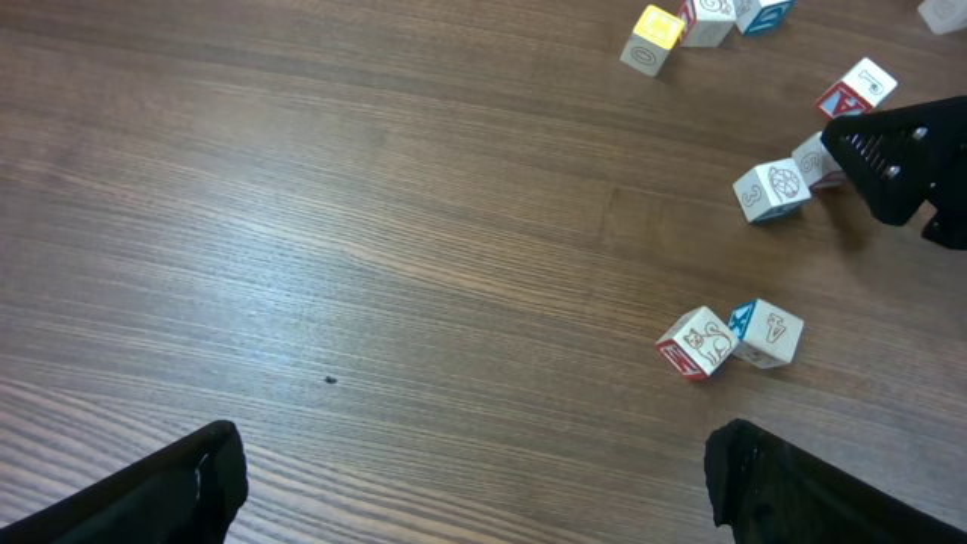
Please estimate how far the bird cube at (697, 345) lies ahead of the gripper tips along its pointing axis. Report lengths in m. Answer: 0.167 m.
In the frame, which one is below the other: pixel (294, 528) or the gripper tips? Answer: Pixel (294, 528).
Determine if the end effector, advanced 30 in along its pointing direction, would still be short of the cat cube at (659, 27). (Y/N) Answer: N.
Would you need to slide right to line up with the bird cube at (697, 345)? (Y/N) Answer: Y.
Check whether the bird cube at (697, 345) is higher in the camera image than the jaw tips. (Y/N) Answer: Y.
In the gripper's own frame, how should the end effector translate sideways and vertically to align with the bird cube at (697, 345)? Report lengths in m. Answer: Right: 0.124 m / down: 0.090 m.
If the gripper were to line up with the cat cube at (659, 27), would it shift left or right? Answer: Right.
